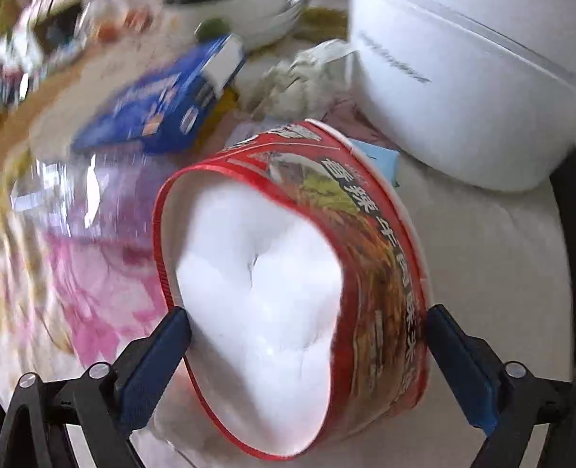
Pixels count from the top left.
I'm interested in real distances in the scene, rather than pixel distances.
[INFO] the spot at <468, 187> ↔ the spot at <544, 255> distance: 8.4 cm
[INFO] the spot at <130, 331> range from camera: 15.9 cm
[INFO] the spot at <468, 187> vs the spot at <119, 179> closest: the spot at <119, 179>
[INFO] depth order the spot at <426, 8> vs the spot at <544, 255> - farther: the spot at <544, 255>
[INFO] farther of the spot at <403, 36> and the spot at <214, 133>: the spot at <214, 133>
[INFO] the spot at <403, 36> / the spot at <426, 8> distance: 2.6 cm
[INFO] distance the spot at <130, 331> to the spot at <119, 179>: 9.5 cm
